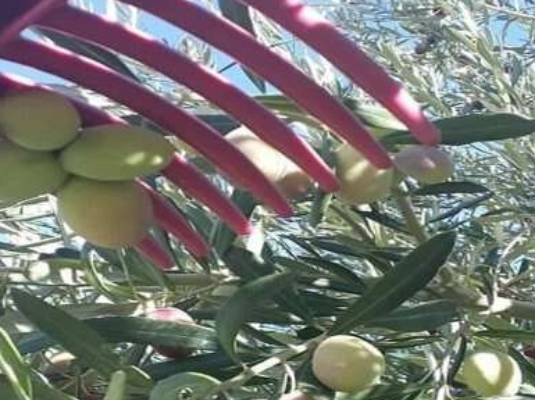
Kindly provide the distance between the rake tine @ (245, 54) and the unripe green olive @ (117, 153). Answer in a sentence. The segment joining the rake tine @ (245, 54) and the unripe green olive @ (117, 153) has a length of 2.1 inches.
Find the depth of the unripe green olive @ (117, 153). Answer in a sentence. Looking through the camera, the unripe green olive @ (117, 153) is about 14.9 inches away.
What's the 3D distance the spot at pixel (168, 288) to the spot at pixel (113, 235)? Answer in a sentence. In the real scene, the spot at pixel (168, 288) and the spot at pixel (113, 235) are separated by 5.2 inches, point to point.
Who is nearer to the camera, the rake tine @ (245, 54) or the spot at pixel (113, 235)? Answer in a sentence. Comparing the rake tine @ (245, 54) and the spot at pixel (113, 235), the smaller distance from the camera belongs to the rake tine @ (245, 54).
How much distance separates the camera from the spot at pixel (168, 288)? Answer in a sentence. The spot at pixel (168, 288) has a depth from the camera of 20.7 inches.
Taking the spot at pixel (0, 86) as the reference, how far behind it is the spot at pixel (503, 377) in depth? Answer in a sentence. Along the optical axis, the spot at pixel (503, 377) is offset behind the spot at pixel (0, 86) by 4.5 inches.
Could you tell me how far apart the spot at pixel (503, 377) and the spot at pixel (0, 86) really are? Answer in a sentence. The Euclidean distance from the spot at pixel (503, 377) to the spot at pixel (0, 86) measures 7.4 inches.
